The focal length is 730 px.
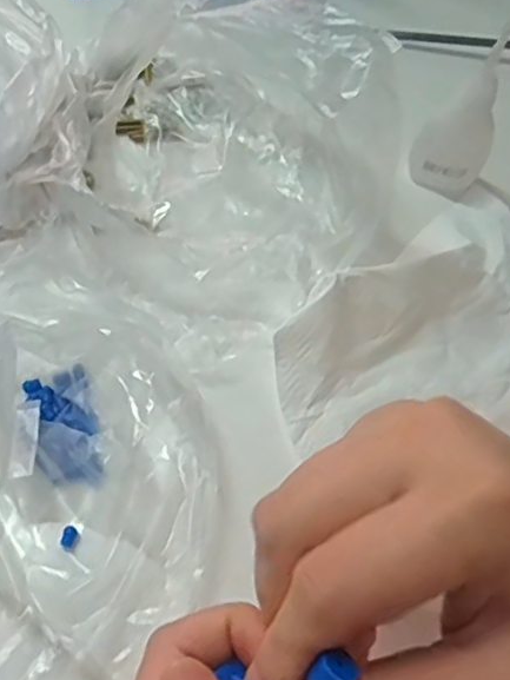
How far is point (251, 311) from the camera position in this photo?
0.339 m

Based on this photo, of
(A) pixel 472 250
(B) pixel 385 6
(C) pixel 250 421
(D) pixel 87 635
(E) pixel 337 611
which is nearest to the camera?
(E) pixel 337 611

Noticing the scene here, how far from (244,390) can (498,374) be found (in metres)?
0.112

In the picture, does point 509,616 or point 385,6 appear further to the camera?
point 385,6

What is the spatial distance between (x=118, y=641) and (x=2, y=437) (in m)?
0.084

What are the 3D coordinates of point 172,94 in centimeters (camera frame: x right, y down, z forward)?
(-4.4, -12.9, 37.6)

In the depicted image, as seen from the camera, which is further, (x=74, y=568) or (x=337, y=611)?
(x=74, y=568)

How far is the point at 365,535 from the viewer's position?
0.591 feet

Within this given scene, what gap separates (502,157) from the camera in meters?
0.486

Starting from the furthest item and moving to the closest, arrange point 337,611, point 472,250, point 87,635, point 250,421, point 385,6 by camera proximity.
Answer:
1. point 385,6
2. point 472,250
3. point 250,421
4. point 87,635
5. point 337,611

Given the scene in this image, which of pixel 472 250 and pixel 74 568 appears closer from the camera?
pixel 74 568

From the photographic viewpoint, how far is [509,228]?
360 mm

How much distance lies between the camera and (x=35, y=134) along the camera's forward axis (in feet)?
1.103

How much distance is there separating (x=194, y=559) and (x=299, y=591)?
102 mm

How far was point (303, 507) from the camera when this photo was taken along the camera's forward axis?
0.632 feet

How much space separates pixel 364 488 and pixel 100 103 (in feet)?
0.841

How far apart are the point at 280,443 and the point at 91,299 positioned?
0.323ft

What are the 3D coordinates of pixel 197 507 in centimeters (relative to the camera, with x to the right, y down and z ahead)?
(-2.3, 6.3, 28.1)

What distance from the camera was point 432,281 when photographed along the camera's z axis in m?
0.331

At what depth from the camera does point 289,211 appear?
0.362 metres

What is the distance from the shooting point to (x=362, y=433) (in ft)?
0.681

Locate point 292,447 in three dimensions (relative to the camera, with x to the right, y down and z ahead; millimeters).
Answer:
(15, 44, 307)
